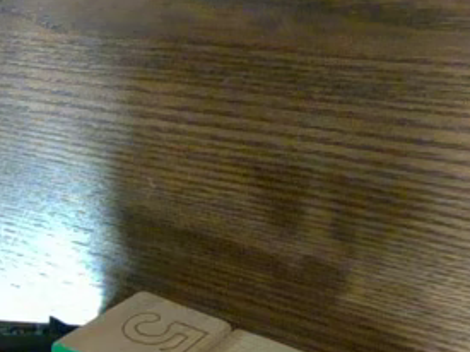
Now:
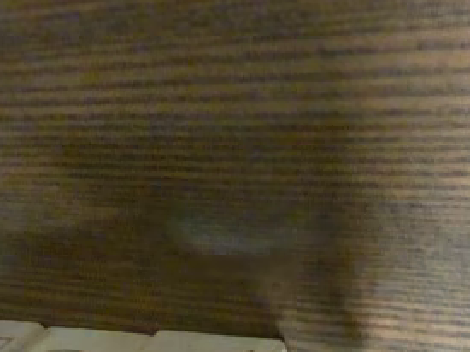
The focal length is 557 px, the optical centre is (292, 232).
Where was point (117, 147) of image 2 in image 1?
[374, 192]
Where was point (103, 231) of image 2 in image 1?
[332, 262]
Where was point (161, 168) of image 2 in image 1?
[414, 218]
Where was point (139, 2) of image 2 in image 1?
[444, 73]
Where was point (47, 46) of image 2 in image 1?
[335, 93]
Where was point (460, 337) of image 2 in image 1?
out of view
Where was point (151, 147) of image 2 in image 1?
[410, 198]
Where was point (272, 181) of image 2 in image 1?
out of view
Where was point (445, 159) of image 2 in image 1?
out of view
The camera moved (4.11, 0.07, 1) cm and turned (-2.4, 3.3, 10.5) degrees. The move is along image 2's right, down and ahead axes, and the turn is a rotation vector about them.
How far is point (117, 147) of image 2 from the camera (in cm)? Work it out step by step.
Same point in image 1: (374, 192)
Lens distortion: small
With the camera's turn undone = (374, 192) rotated by (2.4, -3.3, -10.5) degrees = (331, 158)
Disparity in x = 331 − 117 = 214 px
Pixels from centre = 331 − 292 = 39 px
Depth = (focal length × move right − pixels from centre × move ahead) ÷ disparity = (557 × 4.11 − 39 × 1) ÷ 214 = (2289.27 − 39) ÷ 214 = 2250.27 ÷ 214 = 10.5 cm
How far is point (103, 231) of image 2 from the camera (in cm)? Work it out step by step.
Same point in image 1: (332, 262)
Lens distortion: small
With the camera's turn undone = (332, 262) rotated by (2.4, -3.3, -10.5) degrees = (303, 234)
Disparity in x = 303 − 103 = 200 px
Pixels from centre = 303 − 292 = 11 px
Depth = (focal length × move right − pixels from centre × move ahead) ÷ disparity = (557 × 4.11 − 11 × 1) ÷ 200 = (2289.27 − 11) ÷ 200 = 2278.27 ÷ 200 = 11.4 cm
